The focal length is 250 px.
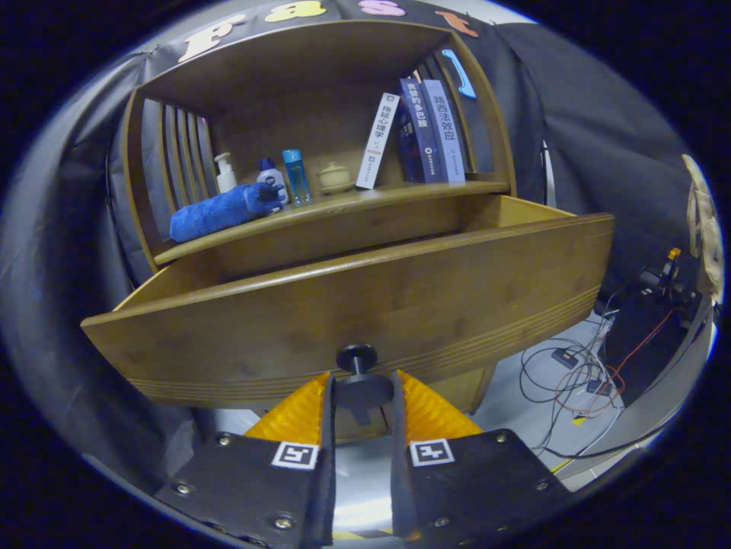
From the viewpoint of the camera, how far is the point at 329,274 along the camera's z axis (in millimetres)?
133

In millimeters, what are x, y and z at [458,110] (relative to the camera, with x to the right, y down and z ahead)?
(166, -344, 332)

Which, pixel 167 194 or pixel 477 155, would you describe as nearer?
pixel 167 194

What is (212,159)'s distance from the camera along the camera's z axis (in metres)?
0.47

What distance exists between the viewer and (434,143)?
1.266 feet

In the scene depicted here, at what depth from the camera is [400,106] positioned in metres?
0.39

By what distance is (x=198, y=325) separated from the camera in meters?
0.14

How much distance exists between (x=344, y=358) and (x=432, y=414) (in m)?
0.07

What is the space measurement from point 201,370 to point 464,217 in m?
0.45

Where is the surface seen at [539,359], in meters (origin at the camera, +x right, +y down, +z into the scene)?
(0.662, 0.360, 0.723)

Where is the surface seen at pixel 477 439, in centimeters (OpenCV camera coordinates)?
(3.9, 6.4, 6.0)

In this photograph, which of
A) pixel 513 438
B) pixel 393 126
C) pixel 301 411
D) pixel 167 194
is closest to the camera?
pixel 513 438

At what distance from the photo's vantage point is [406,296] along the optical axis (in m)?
0.14

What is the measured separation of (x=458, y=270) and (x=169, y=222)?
445mm

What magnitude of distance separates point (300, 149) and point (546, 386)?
1111 mm

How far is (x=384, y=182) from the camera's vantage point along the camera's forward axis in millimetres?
584

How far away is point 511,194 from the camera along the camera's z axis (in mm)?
304

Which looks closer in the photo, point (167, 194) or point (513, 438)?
point (513, 438)

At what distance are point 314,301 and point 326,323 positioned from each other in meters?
0.02

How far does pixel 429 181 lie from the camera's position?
421 mm

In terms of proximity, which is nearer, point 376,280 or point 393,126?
point 376,280

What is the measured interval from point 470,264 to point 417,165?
1.242ft

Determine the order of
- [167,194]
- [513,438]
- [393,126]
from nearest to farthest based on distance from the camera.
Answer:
[513,438] → [167,194] → [393,126]
